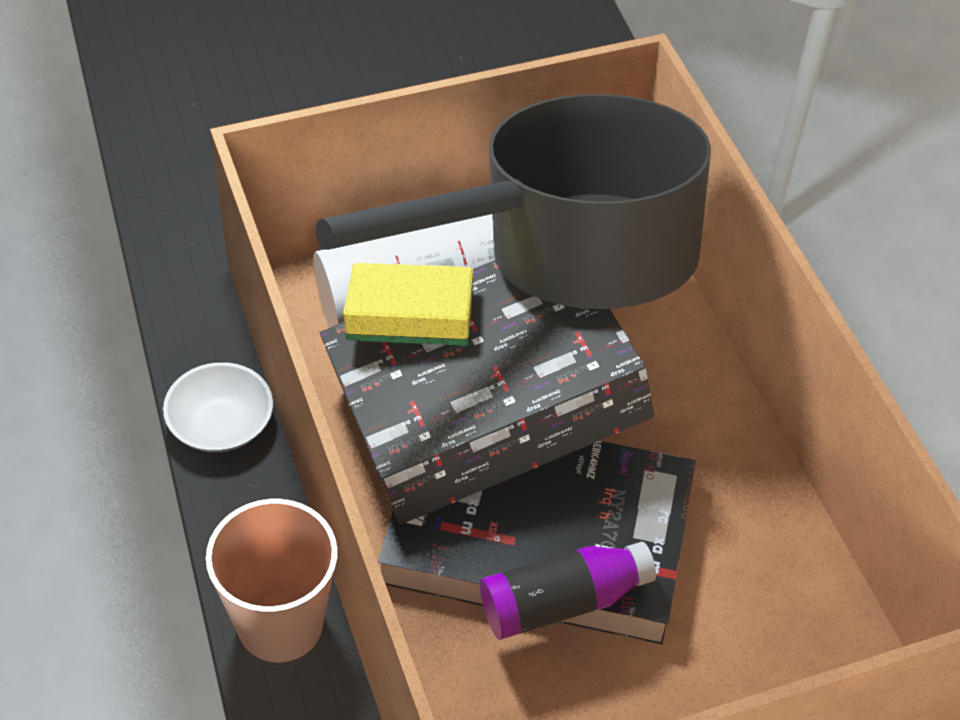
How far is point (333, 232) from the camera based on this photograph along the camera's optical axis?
1.091 meters

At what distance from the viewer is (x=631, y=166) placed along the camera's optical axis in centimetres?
132.6

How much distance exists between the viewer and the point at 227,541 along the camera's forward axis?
1157mm

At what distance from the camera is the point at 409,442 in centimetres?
119.8

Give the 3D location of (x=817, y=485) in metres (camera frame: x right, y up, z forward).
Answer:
(0.272, -0.101, 1.295)

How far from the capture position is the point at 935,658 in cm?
104.4

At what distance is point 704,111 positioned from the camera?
1330 mm

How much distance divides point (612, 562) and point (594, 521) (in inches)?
3.00

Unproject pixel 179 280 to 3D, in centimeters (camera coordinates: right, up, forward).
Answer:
(-26.5, 7.0, 141.8)

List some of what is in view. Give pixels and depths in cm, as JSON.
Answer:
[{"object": "sponge", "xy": [409, 303], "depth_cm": 123.2}, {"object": "cup", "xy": [274, 574], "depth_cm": 121.5}]

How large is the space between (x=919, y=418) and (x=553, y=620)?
3.913 ft

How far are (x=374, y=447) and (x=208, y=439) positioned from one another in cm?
17.9

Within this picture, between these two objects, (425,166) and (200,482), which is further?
(425,166)

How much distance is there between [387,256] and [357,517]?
328mm

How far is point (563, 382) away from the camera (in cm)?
120.7

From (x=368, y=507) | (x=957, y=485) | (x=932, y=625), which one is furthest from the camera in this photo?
(x=957, y=485)

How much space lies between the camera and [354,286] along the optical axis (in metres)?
1.246

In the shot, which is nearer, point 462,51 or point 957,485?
point 462,51
